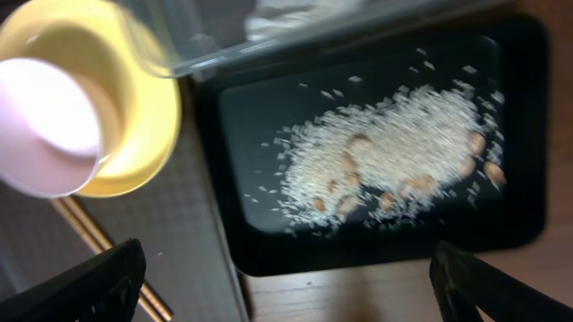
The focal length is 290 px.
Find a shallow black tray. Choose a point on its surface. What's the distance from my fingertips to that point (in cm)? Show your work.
Where the fingertips would meet: at (283, 266), depth ≈ 9.5 cm
Shallow black tray: at (253, 101), depth ≈ 27.3 cm
Forward = object depth - fingertip depth = 27.3 - 9.5 = 17.8 cm
Right of the fingertips ≈ -2.8 cm
Down from the fingertips ≈ -9.0 cm
Distance = √(forward² + right² + down²) = √(17.8² + (-2.8)² + (-9.0)²) = 20.1 cm
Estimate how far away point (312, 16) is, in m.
0.23
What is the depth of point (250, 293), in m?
0.33
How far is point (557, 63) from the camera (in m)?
0.24
